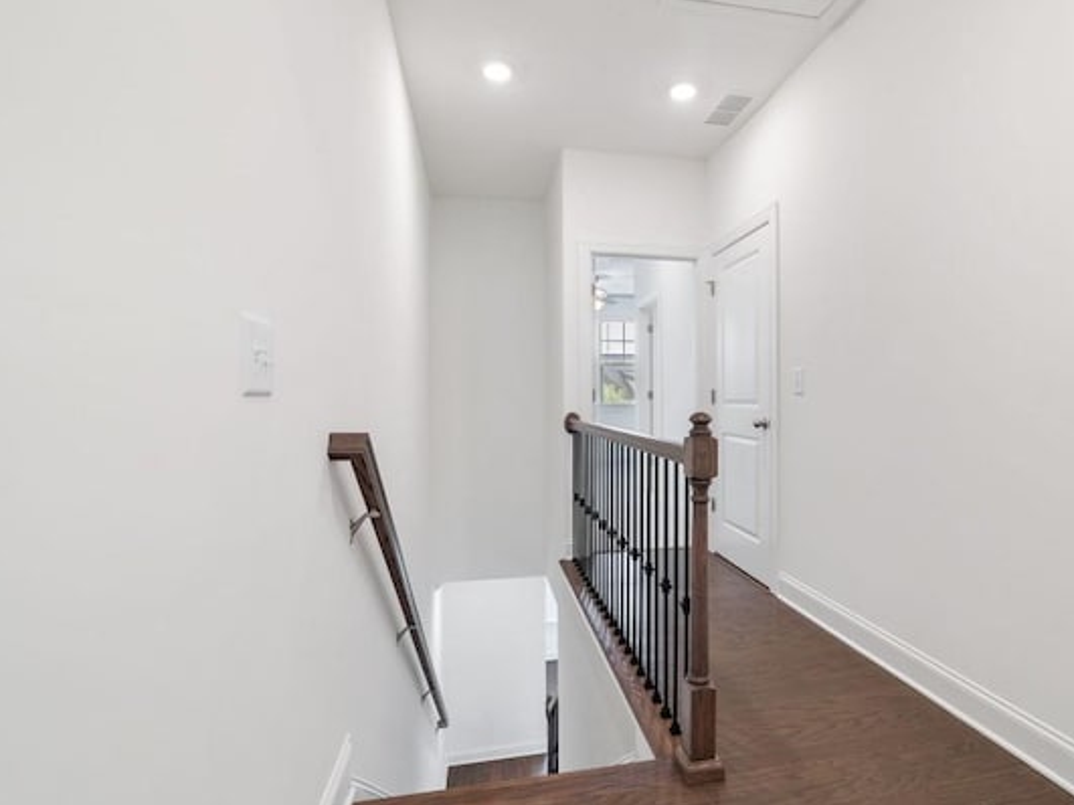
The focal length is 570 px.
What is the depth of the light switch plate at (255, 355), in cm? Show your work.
Opposite edges: (256, 315), (258, 398)
Physical size: about 14.1 cm
Apparent size = sqrt((258 - 256)^2 + (398 - 315)^2) = 83 px
Distance from the camera = focal length * physical size / apparent size = 570 * 14.1 / 83 = 96.8 cm
